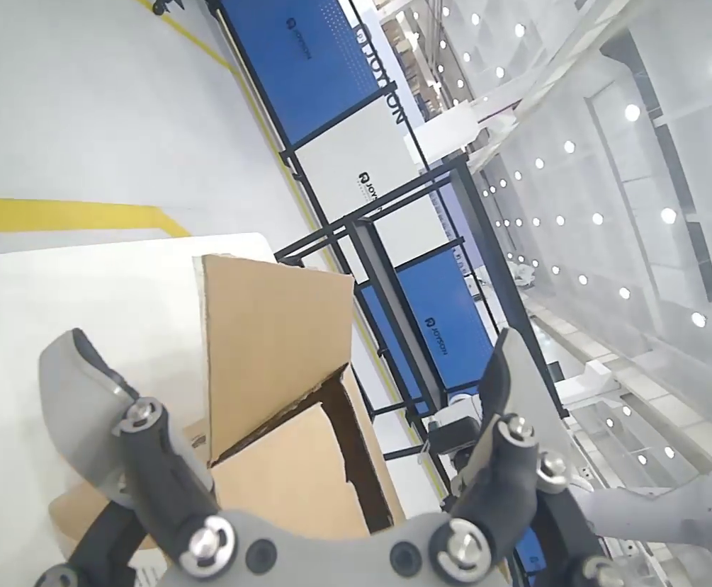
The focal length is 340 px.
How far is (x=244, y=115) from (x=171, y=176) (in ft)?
4.610

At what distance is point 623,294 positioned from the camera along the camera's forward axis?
5679 mm

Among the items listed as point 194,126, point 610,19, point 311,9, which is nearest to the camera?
point 194,126

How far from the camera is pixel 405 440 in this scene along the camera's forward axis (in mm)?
3088

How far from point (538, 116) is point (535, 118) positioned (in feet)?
0.204

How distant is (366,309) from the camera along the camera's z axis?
3.257 metres

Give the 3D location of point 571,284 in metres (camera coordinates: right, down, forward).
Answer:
(3.968, -0.170, 6.413)

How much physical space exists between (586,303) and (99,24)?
24.251 feet

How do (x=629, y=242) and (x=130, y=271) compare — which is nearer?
(x=130, y=271)

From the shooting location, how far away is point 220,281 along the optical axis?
7.00 inches

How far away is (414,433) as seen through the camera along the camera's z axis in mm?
3350

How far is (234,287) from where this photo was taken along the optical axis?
19.1cm

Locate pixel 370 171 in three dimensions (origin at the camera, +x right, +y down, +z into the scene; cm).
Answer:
(12.2, -106.8, 306.3)

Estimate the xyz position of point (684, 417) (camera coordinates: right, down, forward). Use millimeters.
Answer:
(4430, 1645, 4417)

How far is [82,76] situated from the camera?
1299 millimetres

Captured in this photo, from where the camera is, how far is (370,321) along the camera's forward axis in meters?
3.269

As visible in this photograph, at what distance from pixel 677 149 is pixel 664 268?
1.662 metres

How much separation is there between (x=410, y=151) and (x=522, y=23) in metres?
3.111

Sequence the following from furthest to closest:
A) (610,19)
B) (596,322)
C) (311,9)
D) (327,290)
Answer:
(596,322) → (610,19) → (311,9) → (327,290)

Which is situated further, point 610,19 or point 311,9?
point 610,19

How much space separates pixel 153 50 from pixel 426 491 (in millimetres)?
3823

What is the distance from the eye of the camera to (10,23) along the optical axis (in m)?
1.053

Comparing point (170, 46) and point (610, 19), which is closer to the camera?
point (170, 46)
